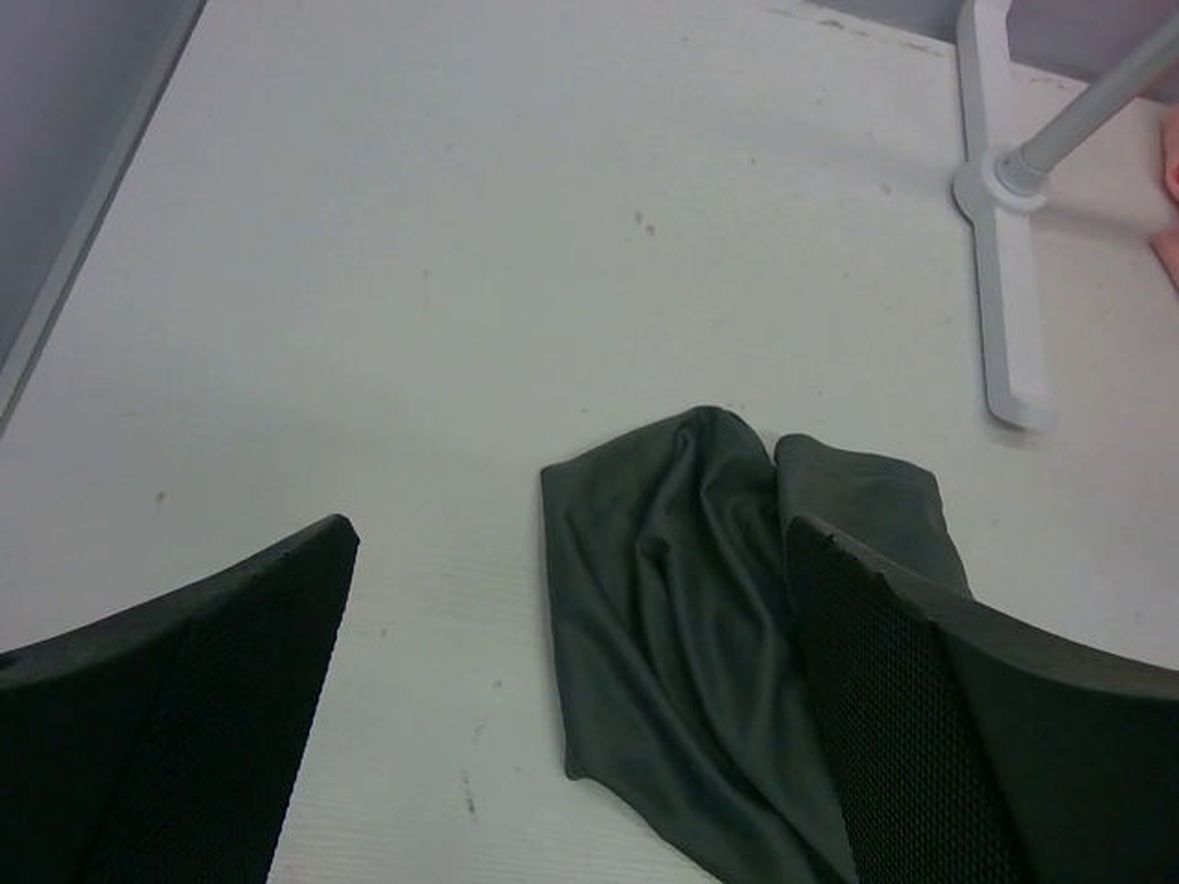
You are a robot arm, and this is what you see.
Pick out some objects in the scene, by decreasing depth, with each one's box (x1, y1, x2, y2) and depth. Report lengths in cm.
white metal stand: [954, 0, 1179, 429], 48.4 cm
dark green cloth: [542, 407, 969, 884], 35.1 cm

